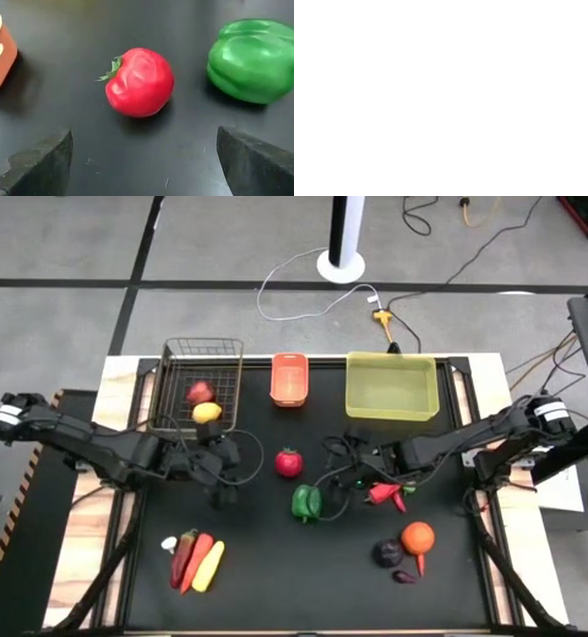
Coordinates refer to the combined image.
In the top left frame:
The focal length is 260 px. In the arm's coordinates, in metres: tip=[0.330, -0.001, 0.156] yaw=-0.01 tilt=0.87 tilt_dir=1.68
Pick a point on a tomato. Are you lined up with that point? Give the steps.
Tomato: pixel (140, 83)
Going straight down, the gripper lands at: (157, 193)
Offset right in the image ≈ -0.008 m
Offset up in the image ≈ 0.084 m
Image right, in the arm's axes = (cos(yaw), sin(yaw)) = (cos(-0.01), sin(-0.01)) = (1.000, -0.010)
Image up, in the arm's axes = (-sin(yaw), cos(yaw)) = (0.010, 1.000)
Move = offset right × image right + offset up × image up = -0.008 × (1.000, -0.010) + 0.084 × (0.010, 1.000) = (-0.007, 0.084) m
New position = tip + move = (0.330, -0.001) + (-0.007, 0.084) = (0.323, 0.083) m
Distance to move = √((-0.007)² + 0.084²) = 0.084 m
Lined up (within 0.02 m)? 0.084 ≥ 0.02, so no
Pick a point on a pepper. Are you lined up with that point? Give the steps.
Pepper: pixel (256, 60)
Going straight down, the gripper lands at: (157, 193)
Offset right in the image ≈ 0.093 m
Offset up in the image ≈ 0.095 m
Image right, in the arm's axes = (cos(yaw), sin(yaw)) = (cos(-0.01), sin(-0.01)) = (1.000, -0.010)
Image up, in the arm's axes = (-sin(yaw), cos(yaw)) = (0.010, 1.000)
Move = offset right × image right + offset up × image up = 0.093 × (1.000, -0.010) + 0.095 × (0.010, 1.000) = (0.094, 0.094) m
New position = tip + move = (0.330, -0.001) + (0.094, 0.094) = (0.424, 0.093) m
Distance to move = √(0.094² + 0.094²) = 0.133 m
Lined up (within 0.02 m)? 0.133 ≥ 0.02, so no
